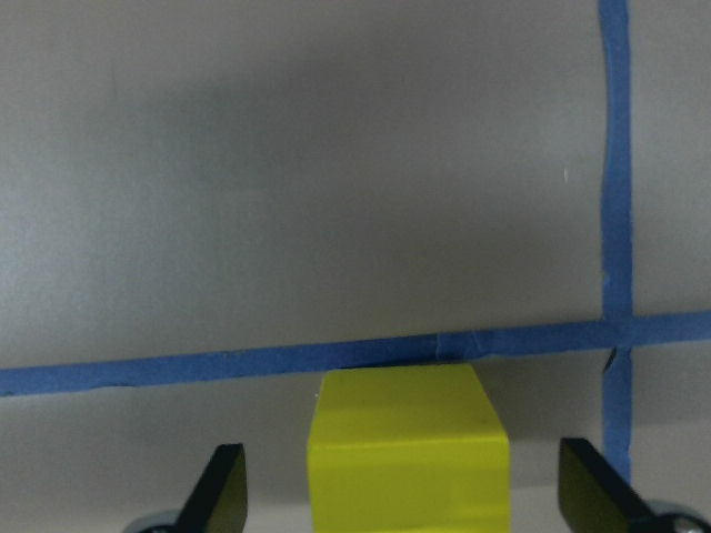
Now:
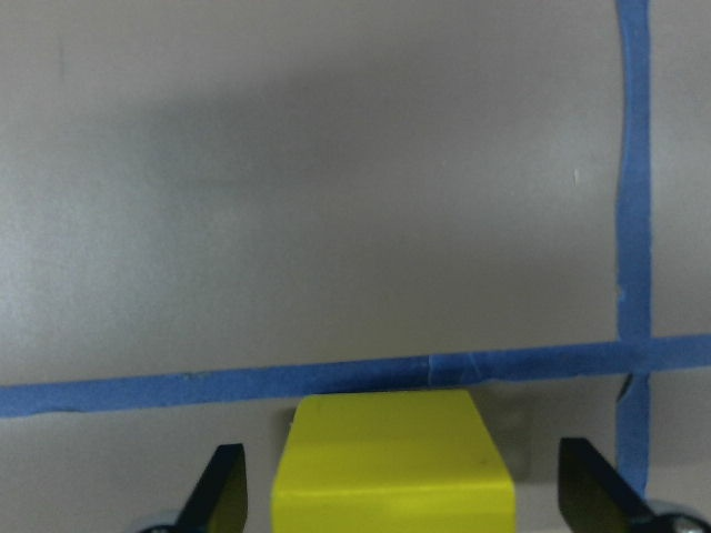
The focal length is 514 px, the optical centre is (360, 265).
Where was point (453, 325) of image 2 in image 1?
[458, 307]
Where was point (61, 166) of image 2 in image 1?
[114, 171]
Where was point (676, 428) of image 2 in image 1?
[655, 396]
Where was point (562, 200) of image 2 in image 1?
[553, 196]
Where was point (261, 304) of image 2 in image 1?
[289, 291]
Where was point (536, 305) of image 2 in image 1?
[530, 289]
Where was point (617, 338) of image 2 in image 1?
[602, 317]
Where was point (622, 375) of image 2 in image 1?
[607, 350]
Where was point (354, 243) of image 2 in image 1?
[371, 236]
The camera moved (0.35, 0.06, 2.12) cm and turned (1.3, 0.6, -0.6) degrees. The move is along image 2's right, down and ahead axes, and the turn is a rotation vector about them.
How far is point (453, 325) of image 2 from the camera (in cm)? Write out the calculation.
Same point in image 1: (458, 307)
Lens distortion: small
Without the rotation = (458, 307) rotated by (-1.3, -0.6, 0.6) degrees = (452, 320)
Disparity in y = 320 - 325 = -5 px, too small to triangulate
Estimated depth ~ 15.2 cm
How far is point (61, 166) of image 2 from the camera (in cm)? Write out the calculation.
Same point in image 1: (114, 171)
Lens distortion: small
Without the rotation = (114, 171) rotated by (-1.3, -0.6, 0.6) degrees = (109, 180)
Disparity in x = 109 - 61 = 48 px
Pixels from centre = 109 - 360 = -251 px
Depth = (focal length * move right - pixels from centre * move ahead) / disparity = (514 * 0.35 - (-251) * 2.12) / 48 = (179.9 - (-532.12)) / 48 = 712.02 / 48 = 14.8 cm
